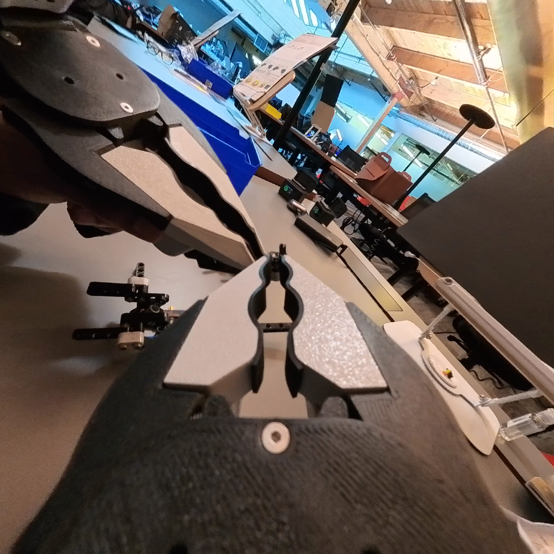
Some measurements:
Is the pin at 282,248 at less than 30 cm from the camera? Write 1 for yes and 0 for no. 1
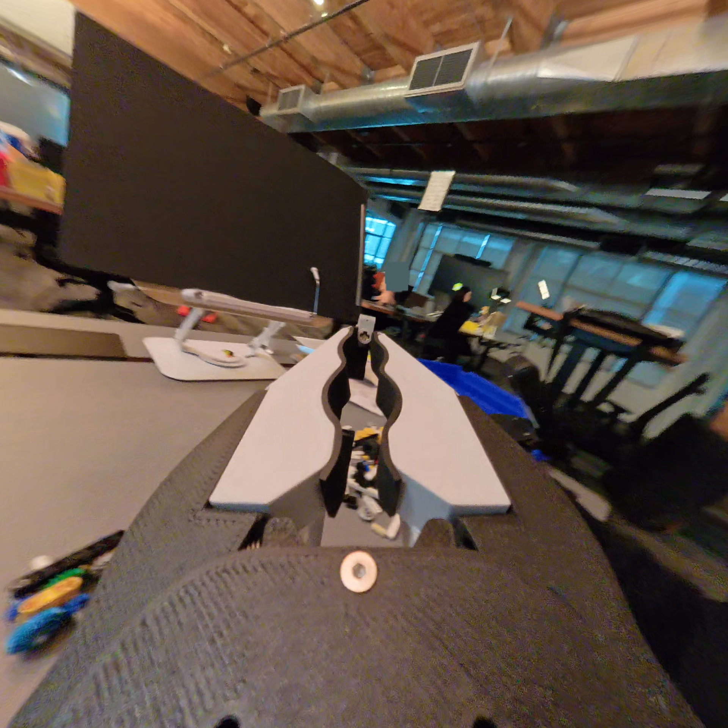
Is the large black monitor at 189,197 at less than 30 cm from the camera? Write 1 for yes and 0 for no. 0
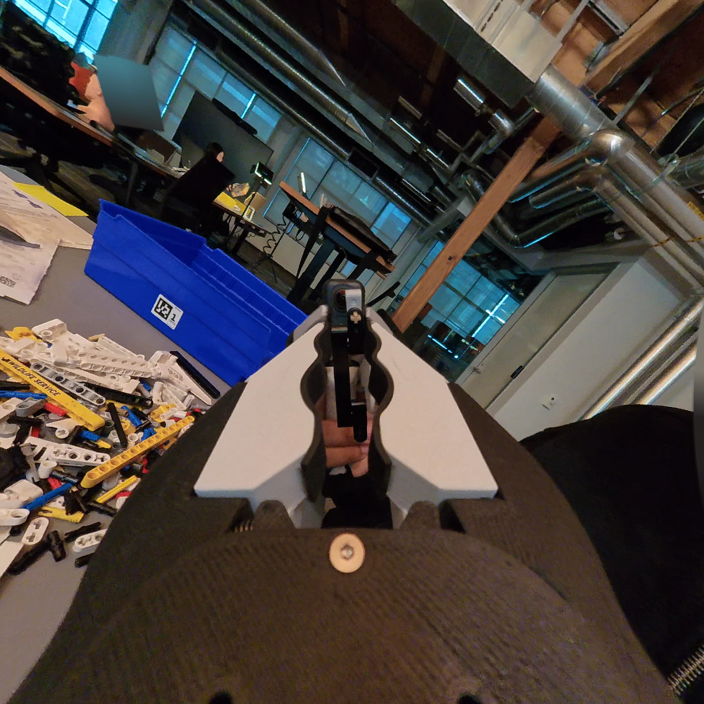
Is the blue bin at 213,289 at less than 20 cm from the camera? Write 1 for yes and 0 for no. 0
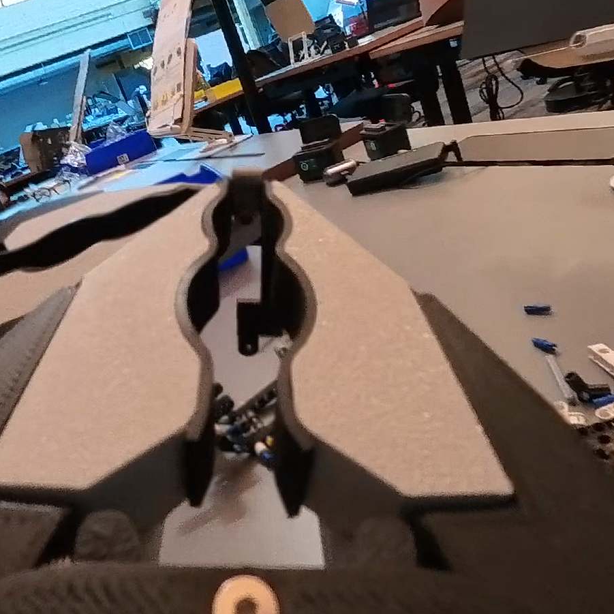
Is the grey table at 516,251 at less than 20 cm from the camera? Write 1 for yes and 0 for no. 0
